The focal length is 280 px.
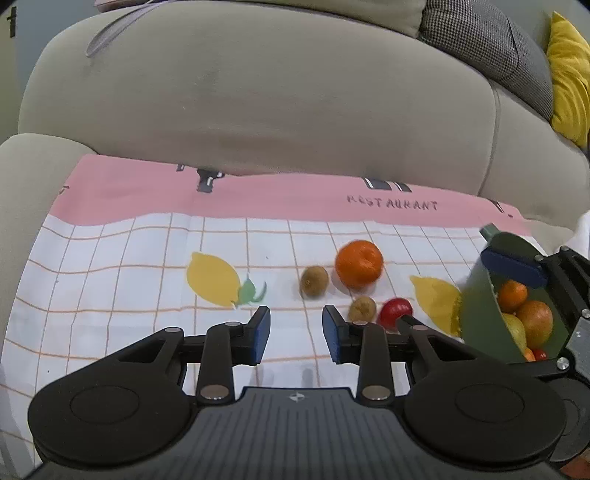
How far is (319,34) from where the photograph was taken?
33.4 centimetres

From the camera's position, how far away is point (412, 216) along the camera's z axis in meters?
0.385

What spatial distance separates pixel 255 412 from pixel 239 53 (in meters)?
0.427

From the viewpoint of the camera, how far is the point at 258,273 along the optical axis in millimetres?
267

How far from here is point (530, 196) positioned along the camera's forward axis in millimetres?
533

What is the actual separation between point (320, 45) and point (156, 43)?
0.255 metres

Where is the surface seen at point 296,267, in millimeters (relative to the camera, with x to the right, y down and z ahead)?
(0, 21, 280)

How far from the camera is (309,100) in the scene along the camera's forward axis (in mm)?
374

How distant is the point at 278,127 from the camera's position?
1.267 ft

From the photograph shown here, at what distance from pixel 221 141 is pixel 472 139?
1.563ft

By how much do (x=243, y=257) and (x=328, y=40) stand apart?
352mm

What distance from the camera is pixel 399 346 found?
9.1 centimetres

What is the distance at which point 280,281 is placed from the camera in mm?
265

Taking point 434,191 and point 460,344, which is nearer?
point 460,344

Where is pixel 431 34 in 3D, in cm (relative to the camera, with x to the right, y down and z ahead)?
(27.6, -43.2, 38.5)

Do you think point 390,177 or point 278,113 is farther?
point 390,177

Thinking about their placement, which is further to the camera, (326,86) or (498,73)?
(498,73)
